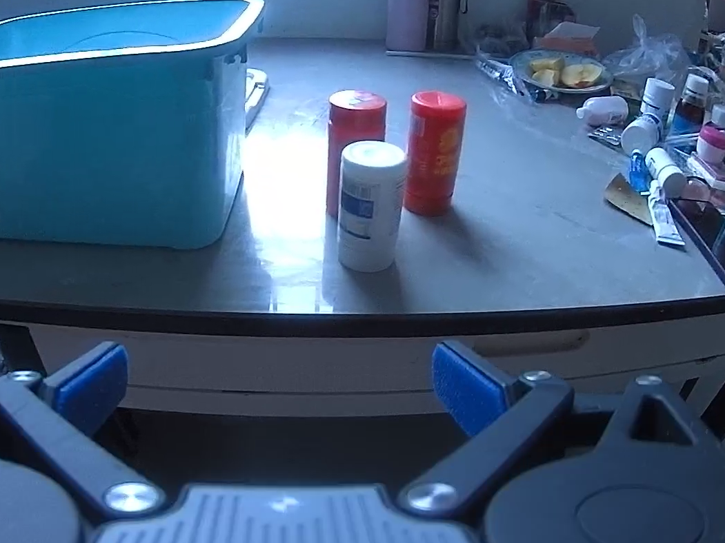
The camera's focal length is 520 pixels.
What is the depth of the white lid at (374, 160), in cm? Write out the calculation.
Actual span ~ 4.4 cm
Edge pixels: (342, 157), (405, 164)
Span in pixels = sqrt((405 - 342)**2 + (164 - 157)**2) = 63 px
Distance from the camera = focal length * actual span / span in pixels = 520 * 4.4 / 63 = 36.3 cm
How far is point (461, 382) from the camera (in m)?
0.113
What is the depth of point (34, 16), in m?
0.491
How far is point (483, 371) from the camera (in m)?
0.104
